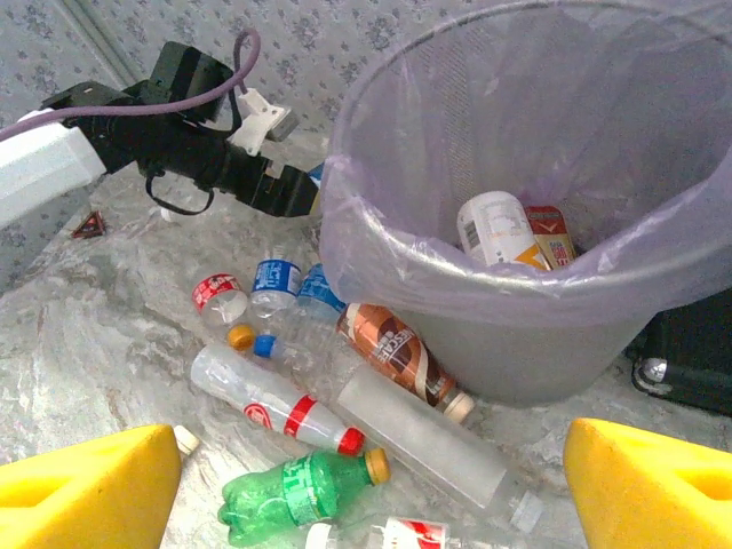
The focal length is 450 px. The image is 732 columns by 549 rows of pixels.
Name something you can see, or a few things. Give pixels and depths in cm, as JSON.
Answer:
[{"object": "bin", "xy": [458, 275], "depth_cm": 22.1}]

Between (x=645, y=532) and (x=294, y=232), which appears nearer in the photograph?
(x=645, y=532)

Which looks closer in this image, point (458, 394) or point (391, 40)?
point (458, 394)

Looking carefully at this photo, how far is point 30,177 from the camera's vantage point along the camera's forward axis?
369mm

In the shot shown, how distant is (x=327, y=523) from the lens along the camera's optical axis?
1.396 feet

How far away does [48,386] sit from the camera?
0.599 m

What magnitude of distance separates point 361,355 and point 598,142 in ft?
0.985

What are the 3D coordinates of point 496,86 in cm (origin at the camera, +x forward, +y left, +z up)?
(37.7, -11.0, 16.0)

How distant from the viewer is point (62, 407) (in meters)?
0.575

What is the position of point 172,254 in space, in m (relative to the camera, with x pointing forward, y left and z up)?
(0.679, 0.298, 0.031)

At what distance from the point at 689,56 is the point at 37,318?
833 mm

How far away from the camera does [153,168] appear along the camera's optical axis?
1.455 feet

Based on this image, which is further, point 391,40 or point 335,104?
point 335,104

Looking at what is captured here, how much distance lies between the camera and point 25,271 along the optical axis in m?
0.736

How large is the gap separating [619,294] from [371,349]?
11.23 inches

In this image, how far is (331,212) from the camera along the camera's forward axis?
0.906 feet

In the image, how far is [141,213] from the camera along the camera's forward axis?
29.40 inches

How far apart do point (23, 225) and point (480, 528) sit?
0.840 metres
